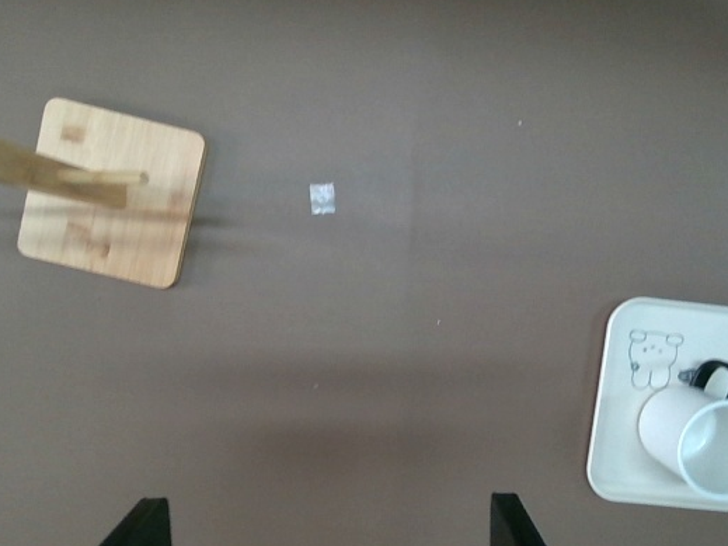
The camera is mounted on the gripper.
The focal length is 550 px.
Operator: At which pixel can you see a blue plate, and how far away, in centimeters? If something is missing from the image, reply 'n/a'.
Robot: n/a
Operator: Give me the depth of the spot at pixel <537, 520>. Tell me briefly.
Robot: Looks like 57.0cm.
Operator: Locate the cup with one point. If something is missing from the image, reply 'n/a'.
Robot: <725, 444>
